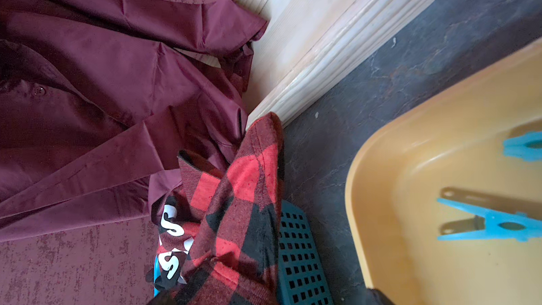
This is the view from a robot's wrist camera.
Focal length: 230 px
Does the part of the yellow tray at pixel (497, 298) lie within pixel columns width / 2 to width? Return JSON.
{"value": "yes"}
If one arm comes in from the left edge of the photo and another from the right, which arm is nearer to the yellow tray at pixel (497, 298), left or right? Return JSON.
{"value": "right"}
